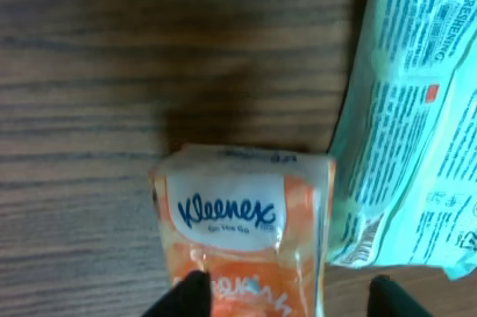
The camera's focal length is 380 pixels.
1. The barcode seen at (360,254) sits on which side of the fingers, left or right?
right
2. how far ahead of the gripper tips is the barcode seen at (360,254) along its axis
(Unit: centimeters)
4 centimeters
